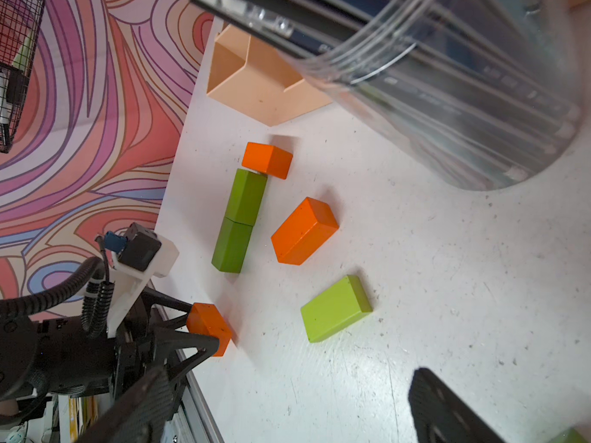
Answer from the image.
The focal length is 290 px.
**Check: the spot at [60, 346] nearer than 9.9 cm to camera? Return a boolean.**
false

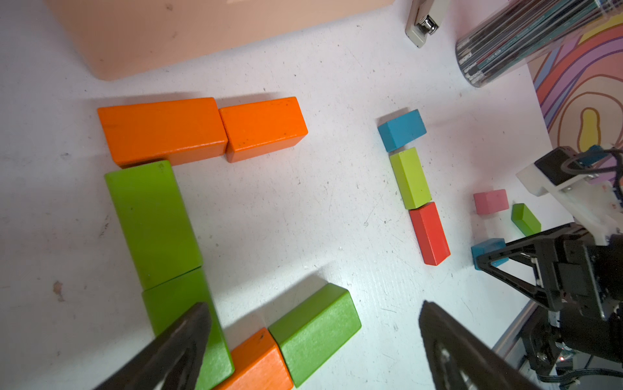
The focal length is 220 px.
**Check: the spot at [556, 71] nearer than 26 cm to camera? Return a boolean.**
false

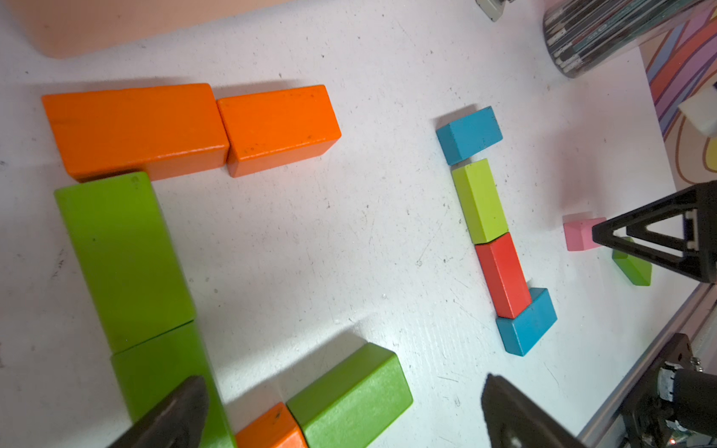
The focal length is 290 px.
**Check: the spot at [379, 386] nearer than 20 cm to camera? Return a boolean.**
true

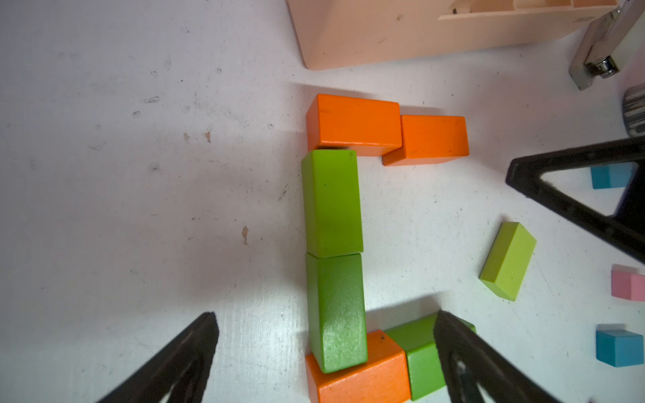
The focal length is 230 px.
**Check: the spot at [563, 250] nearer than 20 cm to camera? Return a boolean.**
false

